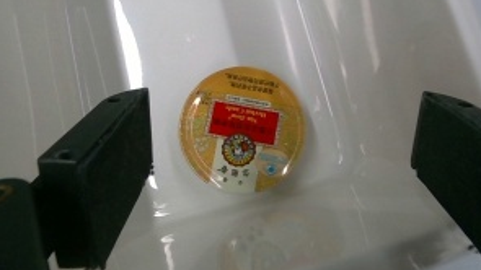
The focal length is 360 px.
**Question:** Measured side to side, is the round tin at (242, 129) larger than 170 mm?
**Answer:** No

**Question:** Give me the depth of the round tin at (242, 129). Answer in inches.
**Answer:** Around 8.2 in.

